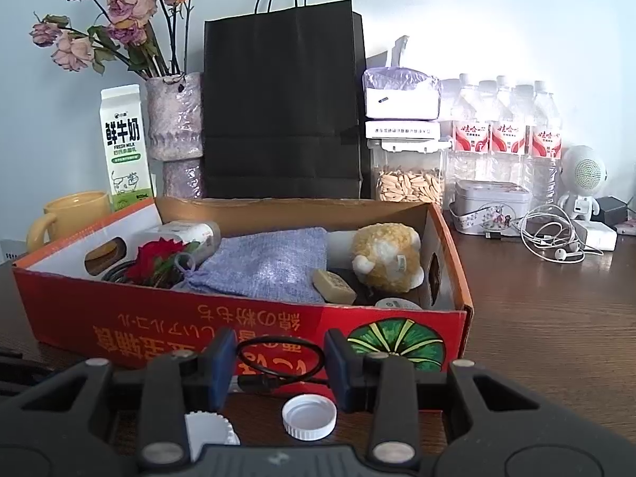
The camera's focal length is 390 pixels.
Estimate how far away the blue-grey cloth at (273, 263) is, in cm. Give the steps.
Real size ~ 9.4 cm
Edges: (204, 262), (326, 265)
Size in pixels = sqrt((326 - 204)**2 + (265 - 262)**2) = 122 px
Distance = focal length * real size / size in pixels = 390 * 9.4 / 122 = 30.0 cm
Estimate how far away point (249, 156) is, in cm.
60.6
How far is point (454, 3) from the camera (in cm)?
50.4
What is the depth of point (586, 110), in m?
0.479
